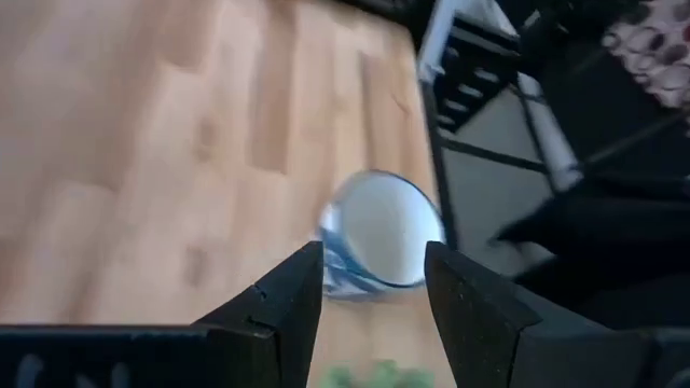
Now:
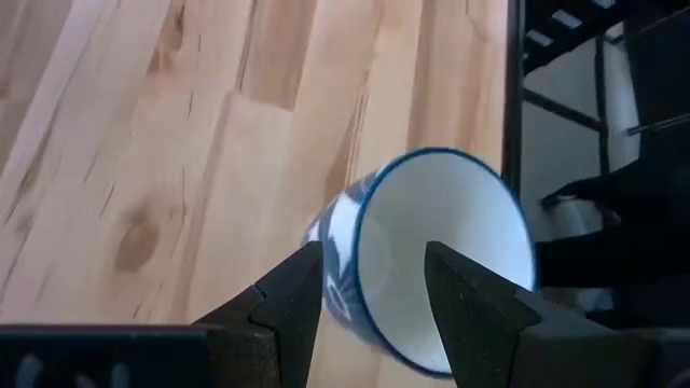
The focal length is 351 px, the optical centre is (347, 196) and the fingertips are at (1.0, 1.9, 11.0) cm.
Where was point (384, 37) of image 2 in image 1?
[338, 118]
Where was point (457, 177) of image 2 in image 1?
[399, 196]
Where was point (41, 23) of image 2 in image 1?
[119, 135]
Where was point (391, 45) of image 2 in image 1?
[344, 123]
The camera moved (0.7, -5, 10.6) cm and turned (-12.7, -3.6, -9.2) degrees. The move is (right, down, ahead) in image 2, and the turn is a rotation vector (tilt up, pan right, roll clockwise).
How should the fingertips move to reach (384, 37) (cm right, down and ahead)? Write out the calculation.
Match in image 1: (338, 118)
Lens distortion: small
Without the rotation = (338, 118) rotated by (12.7, 3.6, 9.2) degrees = (380, 32)
Shift in y = 32 − 37 = -5 px, too small to triangulate
Depth ≈ 27.3 cm
Right of the camera = (x − centre x) × depth ÷ focal length = (384 − 347) × 27.3 ÷ 351 = 2.9 cm
Down from the camera = (y − centre y) × depth ÷ focal length = (37 − 196) × 27.3 ÷ 351 = -12.4 cm
Offset = (right, down, depth) − fingertips = (2.9, -12.4, 27.3) − (1.0, 1.9, 11.0) = (1.9, -14.3, 16.3) cm
Between the fingers? no
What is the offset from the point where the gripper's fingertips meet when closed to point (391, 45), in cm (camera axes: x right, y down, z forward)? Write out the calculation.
Match in image 1: (344, 123)
Lens distortion: small
Without the rotation = (344, 123) rotated by (12.7, 3.6, 9.2) degrees = (386, 39)
Shift in y = 39 − 45 = -6 px, too small to triangulate
Depth ≈ 27.5 cm
Right of the camera = (x − centre x) × depth ÷ focal length = (391 − 347) × 27.5 ÷ 351 = 3.4 cm
Down from the camera = (y − centre y) × depth ÷ focal length = (45 − 196) × 27.5 ÷ 351 = -11.8 cm
Offset = (right, down, depth) − fingertips = (3.4, -11.8, 27.5) − (1.0, 1.9, 11.0) = (2.4, -13.7, 16.5) cm
Between the fingers? no
